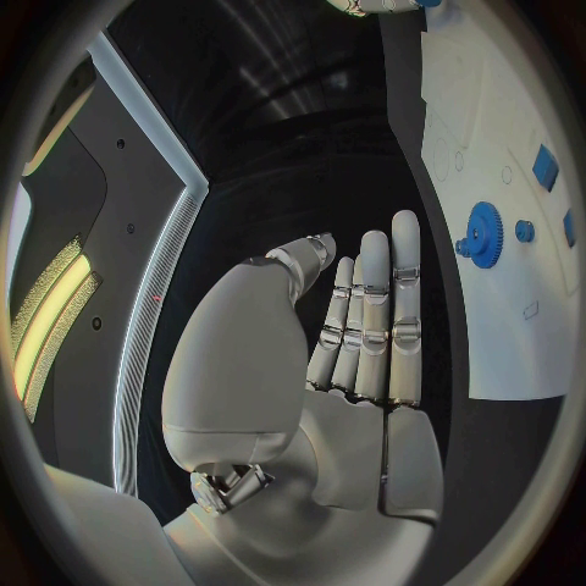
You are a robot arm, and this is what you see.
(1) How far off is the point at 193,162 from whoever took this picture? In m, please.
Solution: 1.57m.
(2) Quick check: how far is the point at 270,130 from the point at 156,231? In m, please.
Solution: 1.36m.
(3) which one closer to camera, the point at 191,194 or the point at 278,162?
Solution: The point at 278,162.
